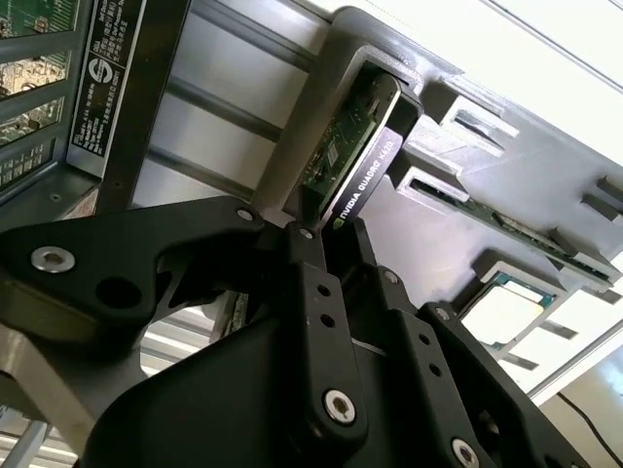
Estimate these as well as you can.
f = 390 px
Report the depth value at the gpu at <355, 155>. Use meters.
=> 0.132 m
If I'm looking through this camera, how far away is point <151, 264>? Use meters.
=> 0.075 m
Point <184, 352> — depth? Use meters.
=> 0.294 m
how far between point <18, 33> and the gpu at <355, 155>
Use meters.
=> 0.150 m
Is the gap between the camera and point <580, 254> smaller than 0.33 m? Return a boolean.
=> true
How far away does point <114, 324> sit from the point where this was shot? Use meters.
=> 0.062 m
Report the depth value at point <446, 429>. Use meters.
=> 0.068 m
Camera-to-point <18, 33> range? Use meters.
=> 0.158 m
